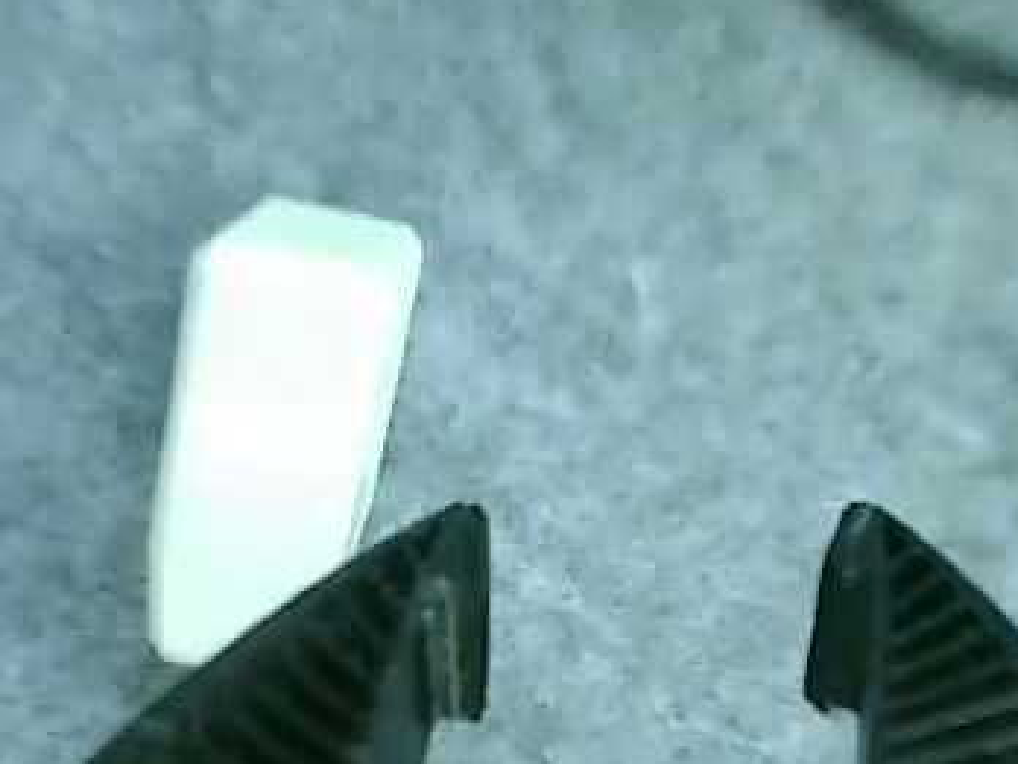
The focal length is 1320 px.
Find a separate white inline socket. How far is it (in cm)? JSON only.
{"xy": [299, 294], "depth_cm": 14.3}
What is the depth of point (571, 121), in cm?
16.3
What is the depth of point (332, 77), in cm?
16.0
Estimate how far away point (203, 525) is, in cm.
14.6
